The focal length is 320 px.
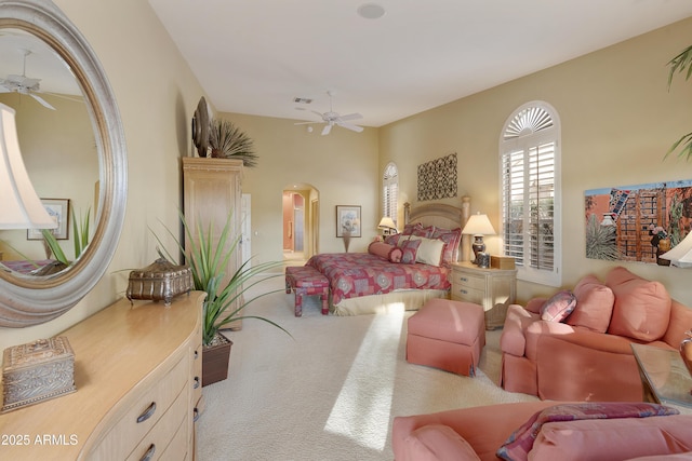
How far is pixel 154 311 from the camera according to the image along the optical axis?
1.67 metres

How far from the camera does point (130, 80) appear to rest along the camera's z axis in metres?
2.19

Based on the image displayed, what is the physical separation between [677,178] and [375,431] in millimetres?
3318

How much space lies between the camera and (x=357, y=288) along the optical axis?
428 centimetres

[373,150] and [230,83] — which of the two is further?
[373,150]

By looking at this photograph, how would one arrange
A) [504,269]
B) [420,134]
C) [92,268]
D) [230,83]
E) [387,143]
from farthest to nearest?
[387,143], [420,134], [230,83], [504,269], [92,268]

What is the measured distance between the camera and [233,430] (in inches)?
79.7

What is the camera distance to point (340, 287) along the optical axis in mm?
4227

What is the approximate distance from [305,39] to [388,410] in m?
3.55

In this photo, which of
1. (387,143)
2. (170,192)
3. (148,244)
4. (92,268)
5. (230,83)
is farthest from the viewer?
(387,143)

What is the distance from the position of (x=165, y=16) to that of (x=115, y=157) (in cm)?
205

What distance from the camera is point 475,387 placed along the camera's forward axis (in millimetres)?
2529

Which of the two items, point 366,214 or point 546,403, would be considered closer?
point 546,403

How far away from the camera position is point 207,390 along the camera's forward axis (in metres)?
2.48

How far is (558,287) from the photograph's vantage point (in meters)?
3.77

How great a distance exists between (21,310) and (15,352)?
0.90 feet

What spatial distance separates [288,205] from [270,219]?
202 inches

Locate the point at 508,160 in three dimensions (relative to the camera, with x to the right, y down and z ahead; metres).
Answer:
(2.22, -0.96, 4.41)

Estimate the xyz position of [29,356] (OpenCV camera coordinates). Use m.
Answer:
(-0.86, 0.34, 0.87)

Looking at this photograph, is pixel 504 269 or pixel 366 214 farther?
pixel 366 214

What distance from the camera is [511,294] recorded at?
3.93 m

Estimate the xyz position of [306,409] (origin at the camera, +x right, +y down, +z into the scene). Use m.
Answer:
(-0.27, 1.25, 2.24)

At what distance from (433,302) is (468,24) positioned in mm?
2715
